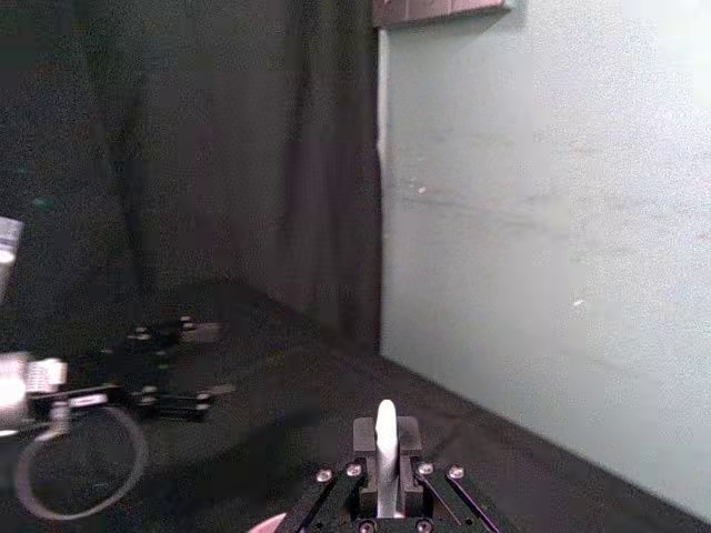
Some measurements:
| pixel (564, 88) depth estimate (cm) | 64.6 |
| pixel (252, 158) range from camera (cm) | 85.0 |
| viewer distance to pixel (671, 173) (cm) | 58.1 |
| pixel (224, 97) to pixel (564, 88) dist (cm) | 56.7 |
| direct distance pixel (559, 84)–pixel (597, 199) (cm) | 18.1 |
